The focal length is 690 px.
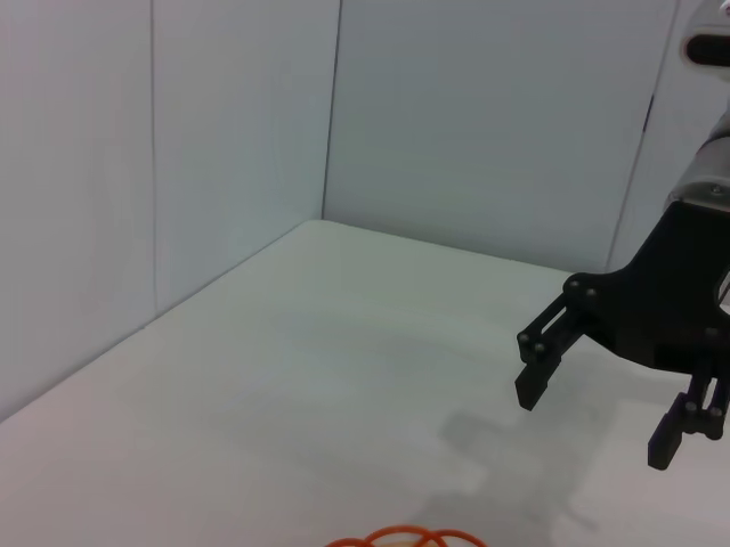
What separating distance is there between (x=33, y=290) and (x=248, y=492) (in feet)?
0.676

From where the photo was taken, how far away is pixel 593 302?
38.8cm

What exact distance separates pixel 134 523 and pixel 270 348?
227mm

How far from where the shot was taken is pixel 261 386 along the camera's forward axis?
0.561 meters

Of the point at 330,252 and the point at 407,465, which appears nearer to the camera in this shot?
the point at 407,465

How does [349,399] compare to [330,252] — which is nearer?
[349,399]

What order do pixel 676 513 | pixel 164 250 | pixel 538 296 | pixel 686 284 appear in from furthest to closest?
pixel 538 296 > pixel 164 250 > pixel 676 513 > pixel 686 284

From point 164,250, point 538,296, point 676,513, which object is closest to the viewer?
point 676,513

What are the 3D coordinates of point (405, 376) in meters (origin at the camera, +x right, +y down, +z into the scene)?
(0.042, 0.087, 0.602)

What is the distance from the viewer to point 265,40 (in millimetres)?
710

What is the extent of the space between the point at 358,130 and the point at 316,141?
6.4cm

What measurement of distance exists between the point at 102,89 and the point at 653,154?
0.614m

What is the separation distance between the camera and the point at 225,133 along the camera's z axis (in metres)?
0.676

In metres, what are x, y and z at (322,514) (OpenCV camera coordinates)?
(-0.022, 0.150, 0.440)

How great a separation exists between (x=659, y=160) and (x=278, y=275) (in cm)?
46.2

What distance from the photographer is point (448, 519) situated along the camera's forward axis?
0.450 metres

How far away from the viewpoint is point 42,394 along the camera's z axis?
51.9 centimetres

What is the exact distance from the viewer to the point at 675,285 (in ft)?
1.199

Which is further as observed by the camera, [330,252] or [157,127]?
[330,252]

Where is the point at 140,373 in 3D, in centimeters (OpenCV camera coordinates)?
(-17.3, 7.7, 55.8)

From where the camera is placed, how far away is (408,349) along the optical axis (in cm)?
64.8

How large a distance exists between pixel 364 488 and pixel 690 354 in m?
0.222

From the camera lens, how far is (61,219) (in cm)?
49.4
